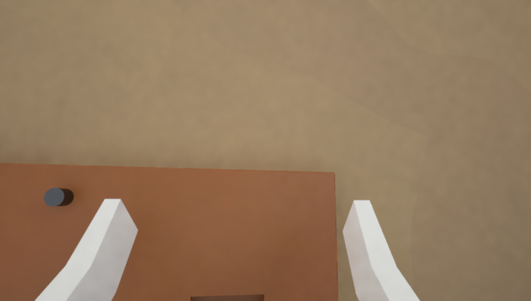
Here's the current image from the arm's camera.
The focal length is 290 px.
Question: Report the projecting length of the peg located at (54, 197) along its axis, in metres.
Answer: about 0.008 metres

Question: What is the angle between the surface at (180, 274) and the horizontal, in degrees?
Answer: about 0 deg

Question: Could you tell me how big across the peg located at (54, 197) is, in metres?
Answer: about 0.008 metres

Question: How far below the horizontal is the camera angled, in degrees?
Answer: about 77 deg

